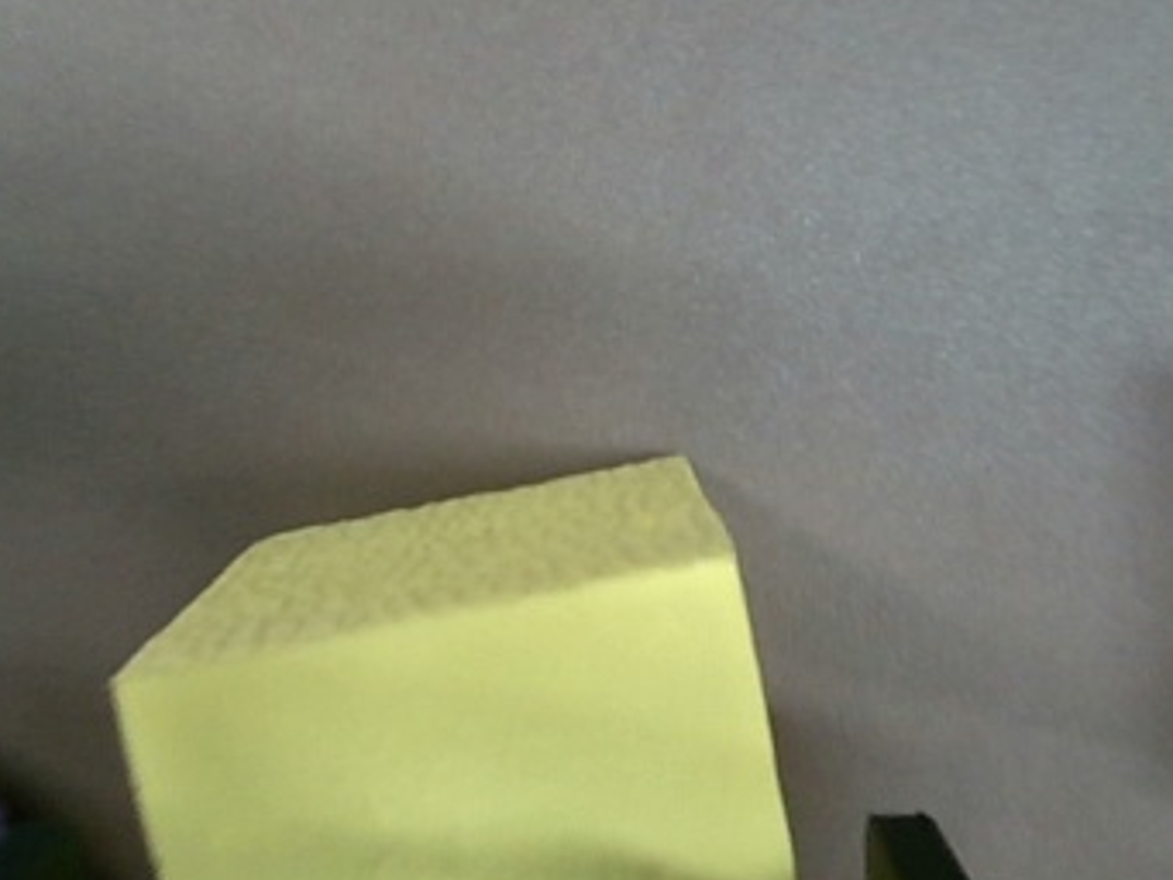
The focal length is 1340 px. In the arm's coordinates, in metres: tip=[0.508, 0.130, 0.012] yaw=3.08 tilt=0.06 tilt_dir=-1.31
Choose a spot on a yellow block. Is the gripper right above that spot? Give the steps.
Yellow block: at (472, 861)
Going straight down, the gripper lands at: (477, 836)
Offset right in the picture ≈ 0.004 m
Offset up in the picture ≈ 0.019 m
Picture right, in the arm's axes = (cos(yaw), sin(yaw)) = (cos(3.08), sin(3.08)) = (-0.998, 0.062)
Picture up, in the arm's axes = (-sin(yaw), cos(yaw)) = (-0.062, -0.998)
Move = offset right × picture right + offset up × picture up = 0.004 × (-0.998, 0.062) + 0.019 × (-0.062, -0.998) = (-0.005, -0.019) m
Goal = tip + move = (0.508, 0.130) + (-0.005, -0.019) = (0.503, 0.111) m
Distance to move = √((-0.005)² + (-0.019)²) = 0.01965 m
Lined up (within 0.02 m)? 0.01965 < 0.02, so yes
